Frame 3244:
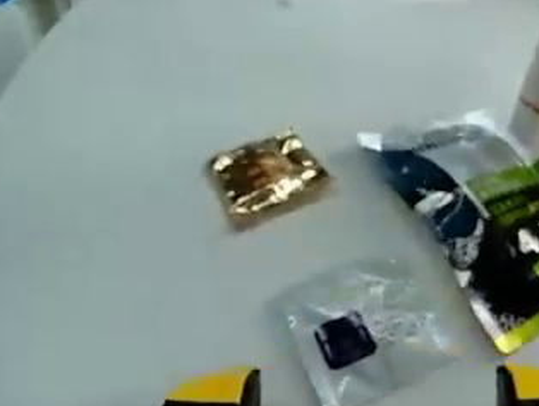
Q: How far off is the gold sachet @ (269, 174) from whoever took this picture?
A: Approximately 8.7 in.
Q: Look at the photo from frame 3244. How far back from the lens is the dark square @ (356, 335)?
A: Approximately 5.8 in.
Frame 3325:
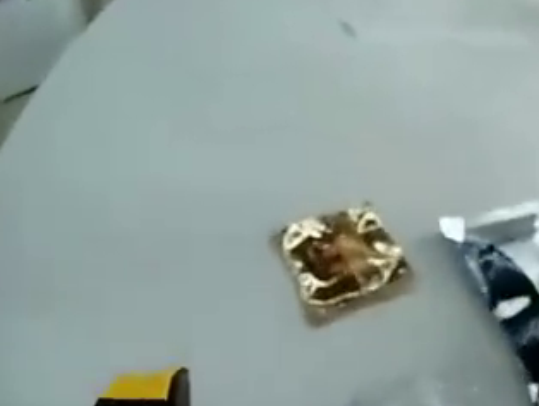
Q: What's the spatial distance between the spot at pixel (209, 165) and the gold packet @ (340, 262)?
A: Approximately 4.9 in.
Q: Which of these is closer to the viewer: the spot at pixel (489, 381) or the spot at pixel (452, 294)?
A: The spot at pixel (489, 381).
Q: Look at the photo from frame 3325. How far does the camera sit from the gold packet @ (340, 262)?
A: Approximately 7.8 in.
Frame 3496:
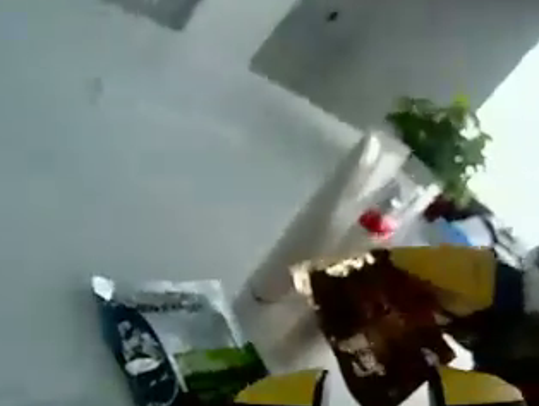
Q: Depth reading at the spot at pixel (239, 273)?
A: Approximately 13.4 in.
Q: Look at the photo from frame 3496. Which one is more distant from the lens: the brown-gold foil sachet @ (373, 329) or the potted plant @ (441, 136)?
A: The potted plant.
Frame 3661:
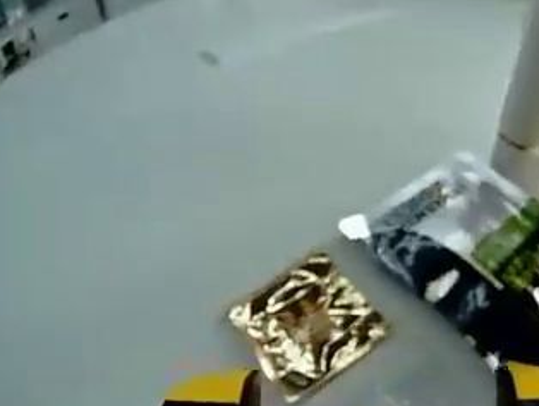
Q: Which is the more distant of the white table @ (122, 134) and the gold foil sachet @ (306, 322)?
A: The white table.
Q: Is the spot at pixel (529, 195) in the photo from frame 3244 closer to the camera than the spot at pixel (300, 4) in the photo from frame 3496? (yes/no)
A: Yes.
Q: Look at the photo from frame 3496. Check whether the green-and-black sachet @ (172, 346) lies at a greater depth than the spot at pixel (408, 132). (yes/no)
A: No.
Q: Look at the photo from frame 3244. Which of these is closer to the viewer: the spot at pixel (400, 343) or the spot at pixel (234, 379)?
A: The spot at pixel (234, 379).
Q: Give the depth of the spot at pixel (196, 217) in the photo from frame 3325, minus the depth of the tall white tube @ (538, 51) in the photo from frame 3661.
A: 3.5 in.
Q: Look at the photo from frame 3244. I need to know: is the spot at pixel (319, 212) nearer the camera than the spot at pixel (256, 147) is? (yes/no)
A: Yes.
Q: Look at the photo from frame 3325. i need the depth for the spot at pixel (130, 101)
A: Approximately 13.8 in.
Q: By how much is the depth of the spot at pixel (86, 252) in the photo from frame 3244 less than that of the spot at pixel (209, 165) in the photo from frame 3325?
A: 2.6 in.
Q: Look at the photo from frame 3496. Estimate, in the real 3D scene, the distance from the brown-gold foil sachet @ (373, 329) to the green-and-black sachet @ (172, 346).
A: Approximately 6.0 in.
